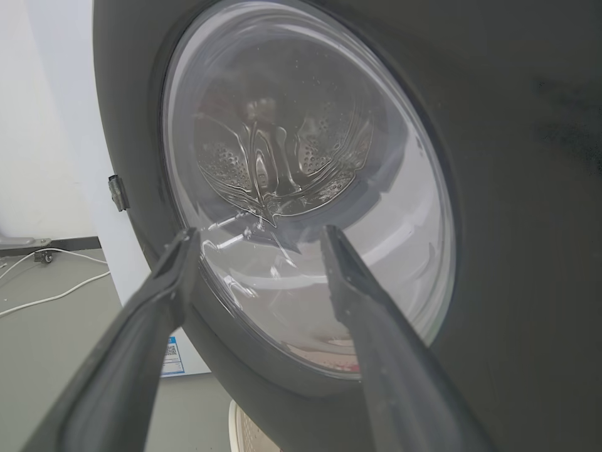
Input: How far is the spot at pixel (9,422) located from the spot at pixel (97,289)?
A: 18.9 centimetres
B: 40.8 centimetres
Output: B
Input: For the spot at pixel (97,289) and the spot at pixel (125,231), whose distance to the camera is larger?
A: the spot at pixel (97,289)
B: the spot at pixel (125,231)
Output: A
Input: Is the spot at pixel (3,25) nearer than 200 centimetres to the camera or not?
A: Yes
B: No
Output: A
Input: What's the range from the camera to the spot at pixel (221,413)?
A: 21.5 centimetres
B: 95.0 centimetres
C: 35.3 centimetres
D: 57.9 centimetres
Output: D
Input: Checking: how far is the spot at pixel (31,154) from my camera right now?
A: 53.1 centimetres
B: 87.5 centimetres
Output: B
Input: How far is the spot at pixel (31,410) from me, looking through this camera?
A: 28.8 centimetres
B: 40.4 centimetres
C: 20.5 centimetres
D: 56.7 centimetres
Output: D
